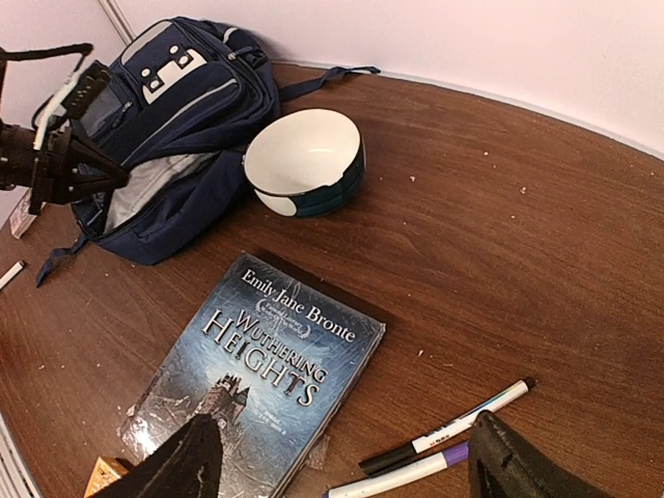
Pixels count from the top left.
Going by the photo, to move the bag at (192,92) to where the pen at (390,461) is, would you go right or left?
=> Right
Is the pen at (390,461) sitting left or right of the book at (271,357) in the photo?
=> Right
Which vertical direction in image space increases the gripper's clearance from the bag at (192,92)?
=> Down
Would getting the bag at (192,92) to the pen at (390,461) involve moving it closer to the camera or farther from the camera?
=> Closer
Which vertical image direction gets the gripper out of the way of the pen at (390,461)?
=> Up
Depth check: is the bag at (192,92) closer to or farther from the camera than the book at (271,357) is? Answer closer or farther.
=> Farther
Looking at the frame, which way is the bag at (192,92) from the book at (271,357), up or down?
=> Up
